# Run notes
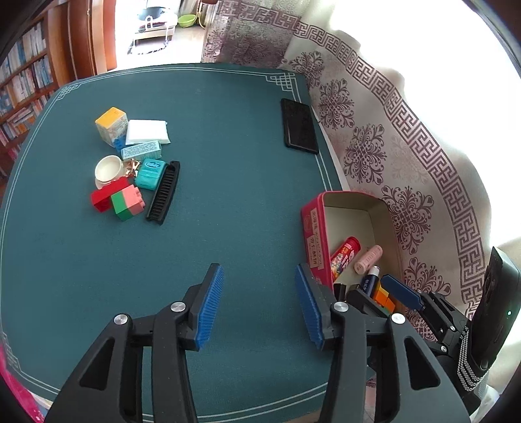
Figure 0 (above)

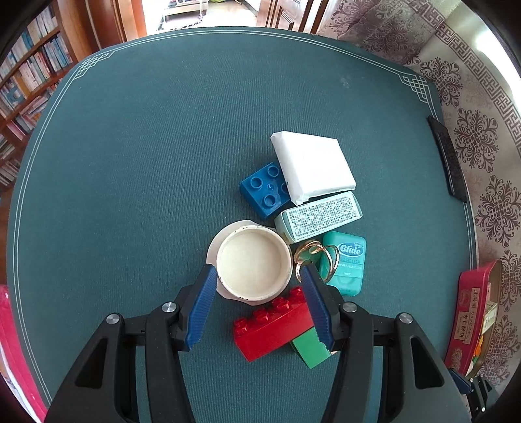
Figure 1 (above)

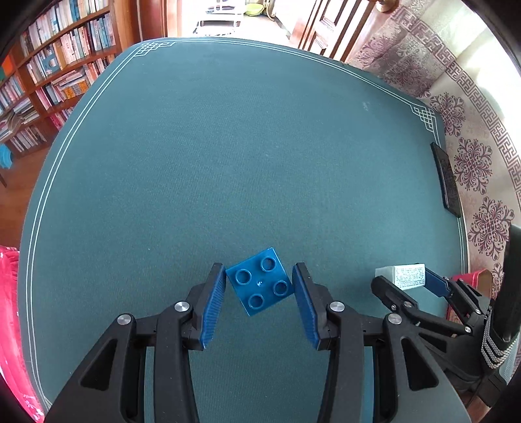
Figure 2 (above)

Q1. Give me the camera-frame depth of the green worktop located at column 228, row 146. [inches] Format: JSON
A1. {"answer_in": 7.9}

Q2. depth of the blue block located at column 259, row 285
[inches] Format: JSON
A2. {"answer_in": 4.3}

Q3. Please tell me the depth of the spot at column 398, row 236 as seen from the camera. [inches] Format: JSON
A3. {"answer_in": 8.2}

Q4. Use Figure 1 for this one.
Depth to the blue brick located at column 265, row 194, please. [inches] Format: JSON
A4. {"answer_in": 5.5}

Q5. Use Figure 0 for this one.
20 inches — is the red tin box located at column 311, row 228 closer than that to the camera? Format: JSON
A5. {"answer": true}

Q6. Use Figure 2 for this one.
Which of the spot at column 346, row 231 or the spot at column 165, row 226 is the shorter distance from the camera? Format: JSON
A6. {"answer": "spot at column 165, row 226"}

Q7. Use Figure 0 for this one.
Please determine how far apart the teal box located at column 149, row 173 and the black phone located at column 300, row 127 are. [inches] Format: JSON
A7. {"answer_in": 12.5}

